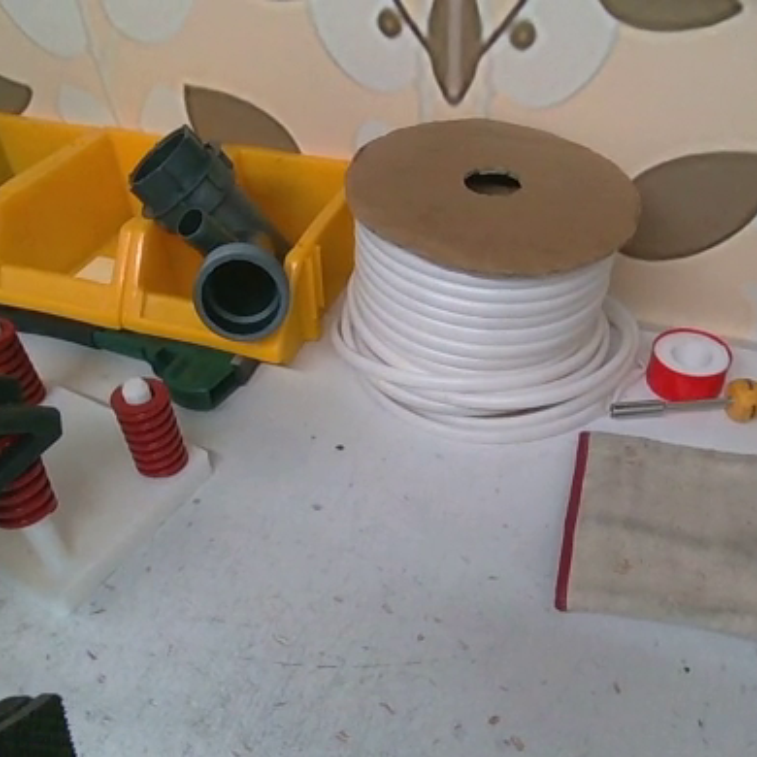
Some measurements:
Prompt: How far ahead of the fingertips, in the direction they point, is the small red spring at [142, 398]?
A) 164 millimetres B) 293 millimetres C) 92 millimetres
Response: B) 293 millimetres

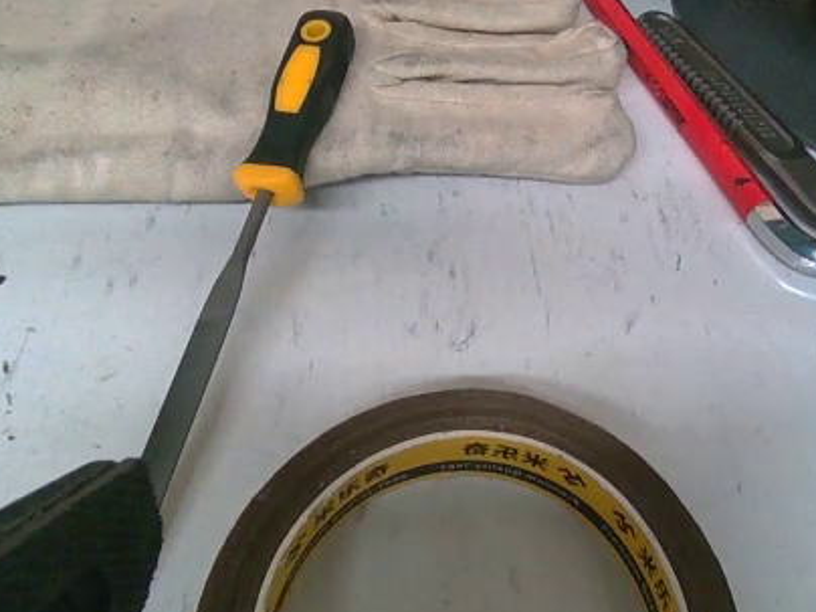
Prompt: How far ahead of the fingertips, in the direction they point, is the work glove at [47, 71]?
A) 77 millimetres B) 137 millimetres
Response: B) 137 millimetres

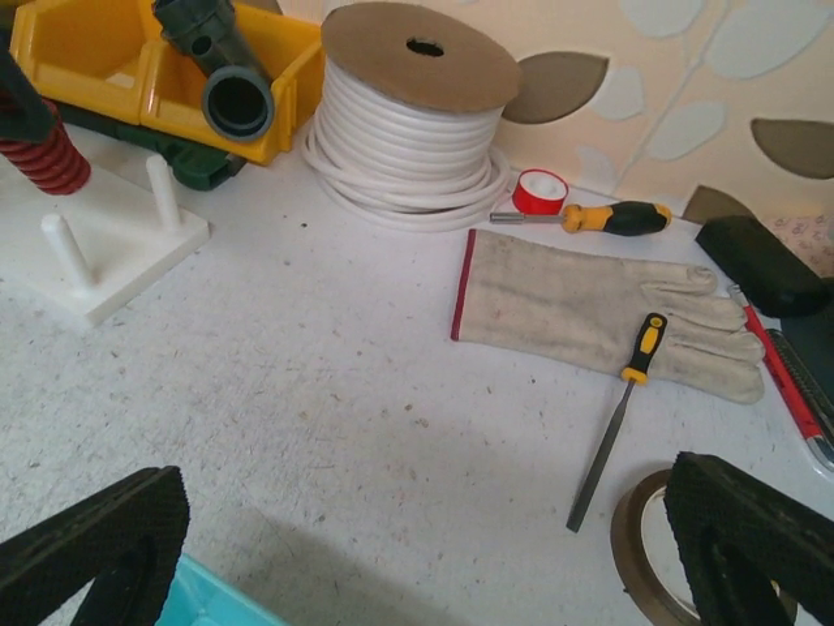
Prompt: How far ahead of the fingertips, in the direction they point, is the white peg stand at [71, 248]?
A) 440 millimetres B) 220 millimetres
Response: B) 220 millimetres

